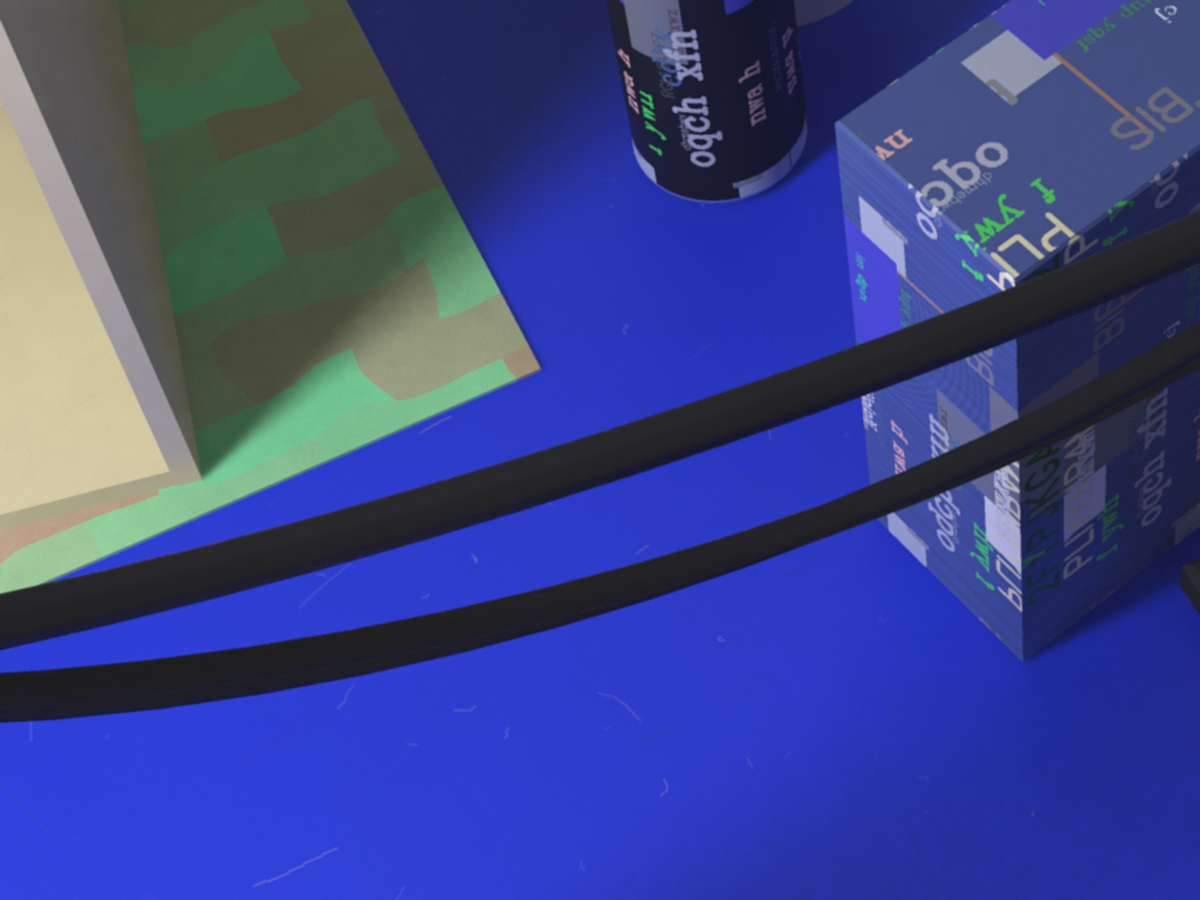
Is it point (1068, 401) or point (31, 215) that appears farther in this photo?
point (31, 215)

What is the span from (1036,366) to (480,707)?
20.3 cm

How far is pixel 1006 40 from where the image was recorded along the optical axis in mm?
707

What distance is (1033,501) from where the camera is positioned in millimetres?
751

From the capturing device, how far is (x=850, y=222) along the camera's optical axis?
72.9 cm

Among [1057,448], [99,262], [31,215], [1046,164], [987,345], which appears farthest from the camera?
[31,215]

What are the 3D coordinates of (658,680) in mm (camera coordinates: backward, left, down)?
(-826, -16, 63)

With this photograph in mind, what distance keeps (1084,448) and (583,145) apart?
238mm

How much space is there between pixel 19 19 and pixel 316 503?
0.185 meters

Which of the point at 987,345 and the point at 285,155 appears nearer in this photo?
the point at 987,345

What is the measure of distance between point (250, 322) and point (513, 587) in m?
0.126

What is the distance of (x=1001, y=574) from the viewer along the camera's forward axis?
787 mm

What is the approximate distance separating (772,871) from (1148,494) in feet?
0.455

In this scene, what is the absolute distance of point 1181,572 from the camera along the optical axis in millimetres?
812

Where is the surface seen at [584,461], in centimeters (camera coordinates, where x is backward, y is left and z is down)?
(-57.0, 0.3, 0.2)

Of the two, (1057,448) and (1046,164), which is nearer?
(1046,164)

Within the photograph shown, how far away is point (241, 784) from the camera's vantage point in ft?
2.704

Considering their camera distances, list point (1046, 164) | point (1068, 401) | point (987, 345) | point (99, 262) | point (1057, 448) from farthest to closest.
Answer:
point (99, 262) > point (1057, 448) > point (1046, 164) > point (1068, 401) > point (987, 345)

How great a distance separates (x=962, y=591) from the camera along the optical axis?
820 millimetres

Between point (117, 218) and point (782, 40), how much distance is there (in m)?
0.194

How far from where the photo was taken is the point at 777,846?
2.606ft

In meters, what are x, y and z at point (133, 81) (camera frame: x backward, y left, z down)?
(-0.966, 0.148, -0.117)

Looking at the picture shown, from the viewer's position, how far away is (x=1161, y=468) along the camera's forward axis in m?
0.787
